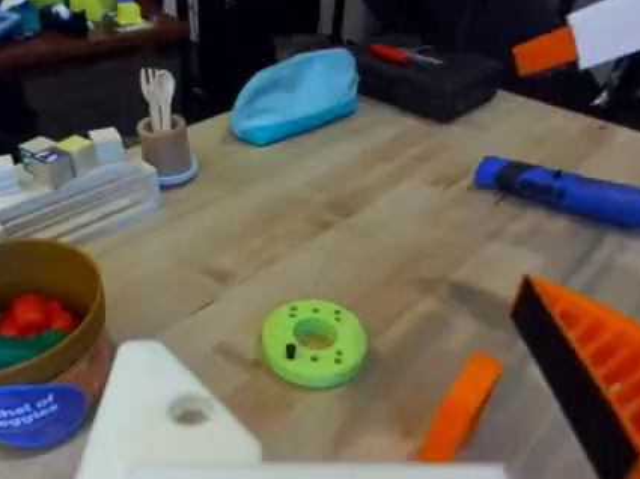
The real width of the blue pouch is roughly ten centimetres.
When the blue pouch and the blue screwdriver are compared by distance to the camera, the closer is the blue screwdriver.
